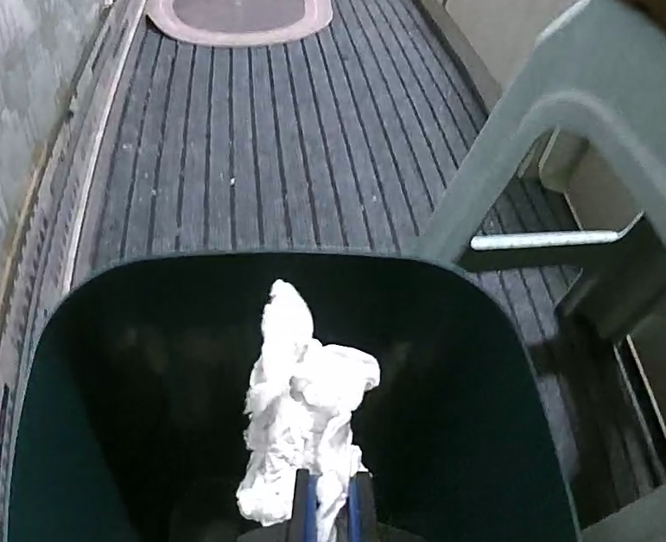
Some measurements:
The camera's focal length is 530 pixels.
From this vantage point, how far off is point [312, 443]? Depth: 12.6 centimetres.
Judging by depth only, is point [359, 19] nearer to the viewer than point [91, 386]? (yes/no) no
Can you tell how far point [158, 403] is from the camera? Point [158, 403] sits about 30.3 centimetres away.
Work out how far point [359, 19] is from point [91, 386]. The distance is about 99.8 centimetres.
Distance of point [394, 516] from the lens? It's 38.6 centimetres away.
